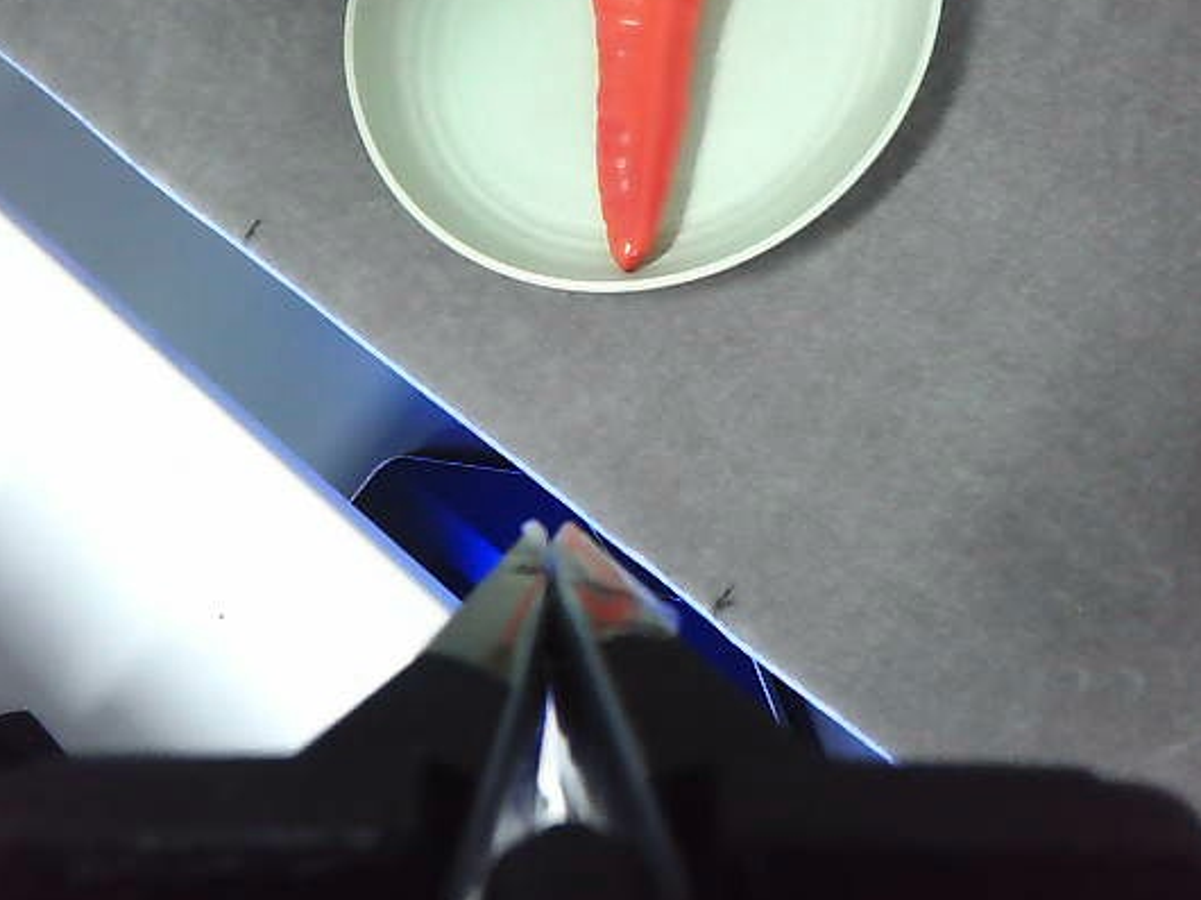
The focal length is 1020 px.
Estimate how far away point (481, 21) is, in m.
0.376
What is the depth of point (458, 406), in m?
0.354
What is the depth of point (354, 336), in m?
0.370
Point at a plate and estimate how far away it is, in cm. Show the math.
Location: (467, 23)
Edges: (345, 56), (927, 56)
Apparent size = 927 - 345 = 582 px
Physical size ≈ 19.5 cm
Depth = focal length * physical size / apparent size = 1020 * 19.5 / 582 = 34.2 cm
